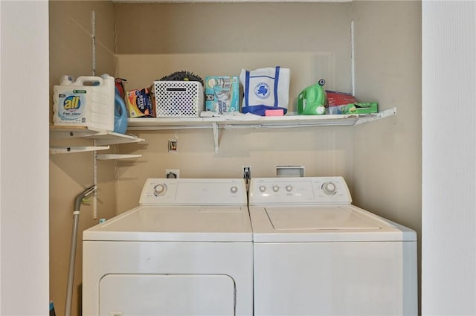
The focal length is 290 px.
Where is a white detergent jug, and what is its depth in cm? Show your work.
Position in the image: (85, 102)
Edges: (53, 103), (114, 101)
Apparent span = √((114 − 53)² + (103 − 101)²) = 61 px
True span ≈ 26.7 cm
Depth = focal length × true span / apparent span = 290 × 26.7 / 61 = 126.9 cm
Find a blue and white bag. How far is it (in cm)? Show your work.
Position in the image: (265, 89)
Edges: (242, 101), (288, 78)
Apparent span = √((288 − 242)² + (101 − 78)²) = 51 px
True span ≈ 30.4 cm
Depth = focal length × true span / apparent span = 290 × 30.4 / 51 = 172.9 cm
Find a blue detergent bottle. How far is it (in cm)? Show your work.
Position in the image: (120, 114)
Edges: (116, 87), (121, 133)
Apparent span = √((121 − 116)² + (133 − 87)²) = 46 px
True span ≈ 24.8 cm
Depth = focal length × true span / apparent span = 290 × 24.8 / 46 = 156.3 cm
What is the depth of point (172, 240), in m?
1.123
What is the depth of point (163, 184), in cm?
170.0
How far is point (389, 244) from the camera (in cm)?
111.1
